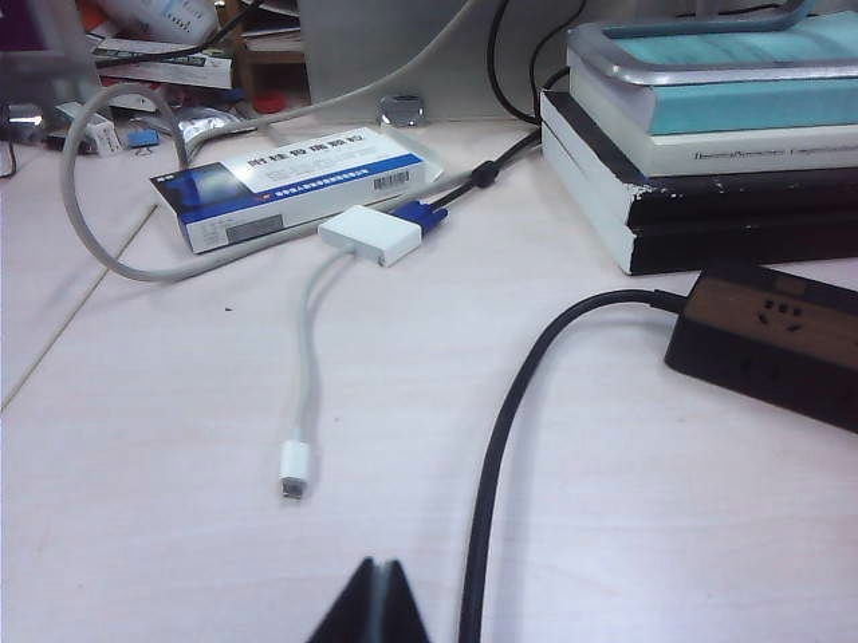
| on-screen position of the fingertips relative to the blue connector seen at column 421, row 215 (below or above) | below |
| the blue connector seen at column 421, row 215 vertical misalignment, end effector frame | 6.2 centimeters down |
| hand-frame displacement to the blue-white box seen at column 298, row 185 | 9.9 centimeters to the left; 5.0 centimeters down; 37.7 centimeters forward |
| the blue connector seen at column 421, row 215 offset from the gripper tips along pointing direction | 34.8 centimeters |
